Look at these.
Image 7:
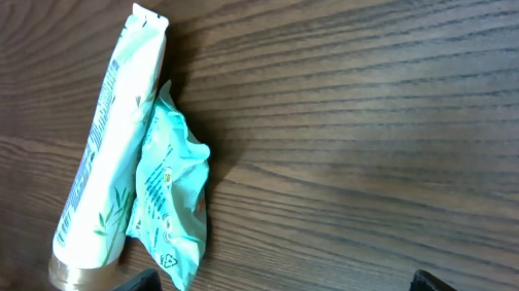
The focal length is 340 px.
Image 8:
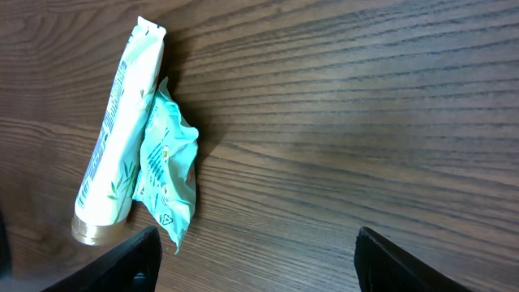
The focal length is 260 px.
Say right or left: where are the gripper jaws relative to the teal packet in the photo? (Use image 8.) Right.
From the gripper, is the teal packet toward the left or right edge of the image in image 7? Left.
